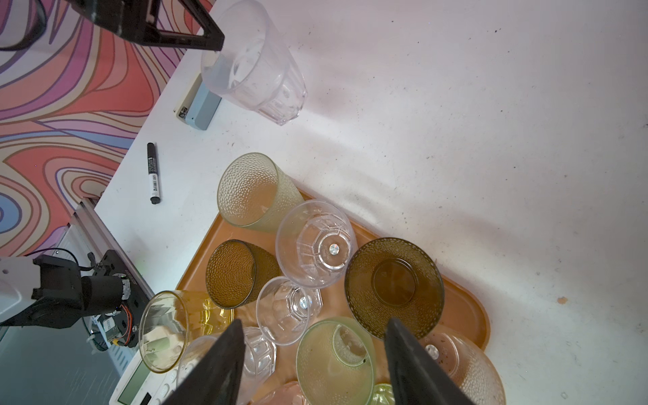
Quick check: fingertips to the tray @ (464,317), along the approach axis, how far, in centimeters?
About 10 centimeters.
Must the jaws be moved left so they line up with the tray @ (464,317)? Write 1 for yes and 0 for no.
0
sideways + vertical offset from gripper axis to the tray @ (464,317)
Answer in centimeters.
Right by 16 centimeters, down by 12 centimeters.
